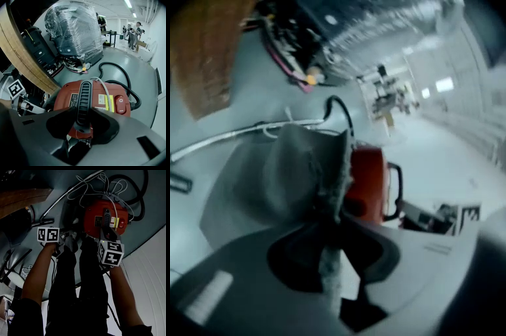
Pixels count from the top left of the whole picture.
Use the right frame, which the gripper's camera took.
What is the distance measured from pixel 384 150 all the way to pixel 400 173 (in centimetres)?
240.0

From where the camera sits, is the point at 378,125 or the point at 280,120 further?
the point at 378,125

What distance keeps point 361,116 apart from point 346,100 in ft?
1.40

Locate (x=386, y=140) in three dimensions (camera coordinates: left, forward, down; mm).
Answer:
(-1317, 2532, -753)

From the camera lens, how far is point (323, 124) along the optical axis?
26.03 inches

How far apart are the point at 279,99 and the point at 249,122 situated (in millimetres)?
210

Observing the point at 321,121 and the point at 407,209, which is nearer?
the point at 407,209

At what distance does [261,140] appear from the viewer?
1.095ft

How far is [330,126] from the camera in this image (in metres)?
0.73

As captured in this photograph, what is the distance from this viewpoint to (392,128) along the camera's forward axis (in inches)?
117.20

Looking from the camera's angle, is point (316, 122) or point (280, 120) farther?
point (316, 122)

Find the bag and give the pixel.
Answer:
[290, 177]

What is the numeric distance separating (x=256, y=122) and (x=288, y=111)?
182 millimetres

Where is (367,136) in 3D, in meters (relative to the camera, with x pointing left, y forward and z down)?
(-0.466, 1.512, -0.492)

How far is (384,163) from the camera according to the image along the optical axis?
0.523 feet

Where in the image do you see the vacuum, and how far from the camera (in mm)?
(369,180), 145 mm

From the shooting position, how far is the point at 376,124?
2497 millimetres

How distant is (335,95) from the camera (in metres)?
0.75

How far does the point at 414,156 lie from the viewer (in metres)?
1.63
